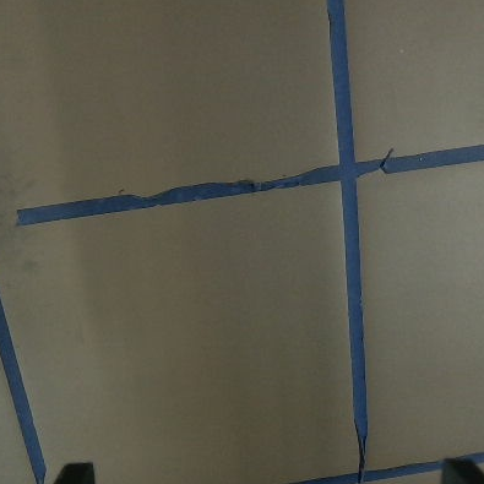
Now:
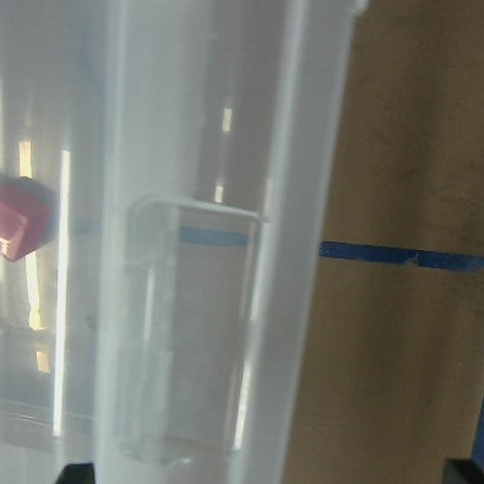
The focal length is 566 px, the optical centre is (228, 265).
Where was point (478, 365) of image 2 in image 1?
out of view
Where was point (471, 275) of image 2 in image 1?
out of view
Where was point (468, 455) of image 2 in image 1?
[10, 397]
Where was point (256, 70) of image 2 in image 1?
out of view
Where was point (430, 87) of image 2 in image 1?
out of view
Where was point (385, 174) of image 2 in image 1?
out of view
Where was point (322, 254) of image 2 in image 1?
out of view
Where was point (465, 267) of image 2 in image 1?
out of view
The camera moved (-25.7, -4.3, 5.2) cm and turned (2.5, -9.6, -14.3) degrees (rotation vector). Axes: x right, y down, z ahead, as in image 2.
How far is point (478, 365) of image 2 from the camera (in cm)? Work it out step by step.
Same point in image 1: out of view, so can't triangulate
Depth by eye ~ 34.2 cm
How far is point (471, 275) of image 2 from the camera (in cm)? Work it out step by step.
Same point in image 1: out of view, so can't triangulate
Depth by eye ~ 32.8 cm
